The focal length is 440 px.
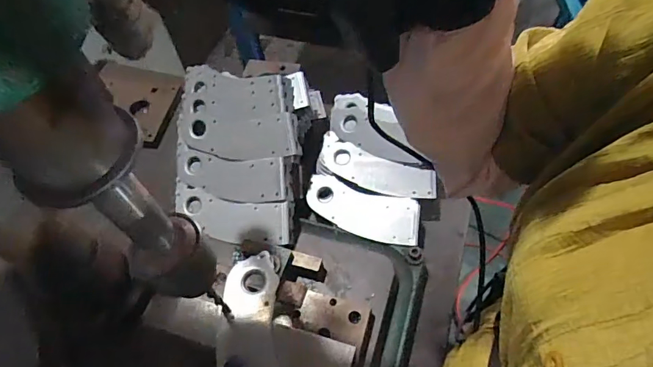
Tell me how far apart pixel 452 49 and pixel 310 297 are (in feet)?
1.225

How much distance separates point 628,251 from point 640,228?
0.48 inches

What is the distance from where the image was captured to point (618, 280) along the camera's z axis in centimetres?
21.6

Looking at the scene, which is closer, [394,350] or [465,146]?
[465,146]

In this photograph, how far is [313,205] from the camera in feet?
2.208

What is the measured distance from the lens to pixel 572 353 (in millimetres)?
221

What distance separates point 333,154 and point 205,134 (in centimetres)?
19.6

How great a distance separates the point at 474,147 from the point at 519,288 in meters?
0.107

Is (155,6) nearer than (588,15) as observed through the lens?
No

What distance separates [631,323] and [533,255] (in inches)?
2.36

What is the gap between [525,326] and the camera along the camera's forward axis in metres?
0.259

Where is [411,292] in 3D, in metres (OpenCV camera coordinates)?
(0.114, 0.147, 0.594)

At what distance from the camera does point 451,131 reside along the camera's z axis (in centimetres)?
31.3

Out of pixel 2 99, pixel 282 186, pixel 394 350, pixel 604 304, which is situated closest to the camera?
pixel 2 99

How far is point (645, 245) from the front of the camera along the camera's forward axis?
21.1 cm

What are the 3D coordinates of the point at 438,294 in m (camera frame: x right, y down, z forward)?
(0.159, 0.157, 0.627)

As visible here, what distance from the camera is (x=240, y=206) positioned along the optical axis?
2.058 ft

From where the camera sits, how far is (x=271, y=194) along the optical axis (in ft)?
2.024

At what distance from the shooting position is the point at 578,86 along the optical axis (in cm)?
27.1

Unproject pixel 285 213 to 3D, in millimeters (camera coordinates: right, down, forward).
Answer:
(-57, 41, 615)

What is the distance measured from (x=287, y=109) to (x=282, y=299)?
0.898 feet

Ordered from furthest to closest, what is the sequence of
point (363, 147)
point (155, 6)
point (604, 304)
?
1. point (155, 6)
2. point (363, 147)
3. point (604, 304)

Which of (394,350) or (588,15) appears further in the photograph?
(394,350)
